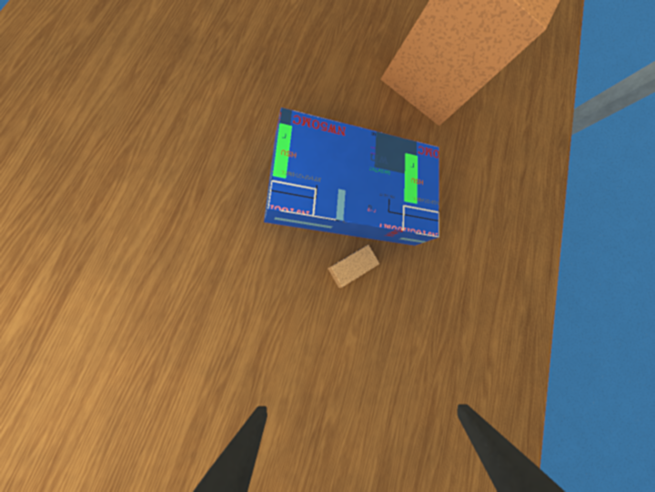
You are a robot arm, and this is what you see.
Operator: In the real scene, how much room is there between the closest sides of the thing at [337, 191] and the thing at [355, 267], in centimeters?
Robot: 1.3 centimeters
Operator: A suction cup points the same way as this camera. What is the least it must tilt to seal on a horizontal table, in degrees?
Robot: 20°
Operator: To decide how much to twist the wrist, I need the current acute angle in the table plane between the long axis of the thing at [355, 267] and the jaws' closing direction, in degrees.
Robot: 30°
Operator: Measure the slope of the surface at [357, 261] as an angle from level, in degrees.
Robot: 0°
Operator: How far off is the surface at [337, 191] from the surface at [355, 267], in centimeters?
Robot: 11.0 centimeters
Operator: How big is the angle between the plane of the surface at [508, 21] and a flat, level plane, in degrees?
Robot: 90°
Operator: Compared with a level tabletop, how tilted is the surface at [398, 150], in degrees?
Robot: 0°
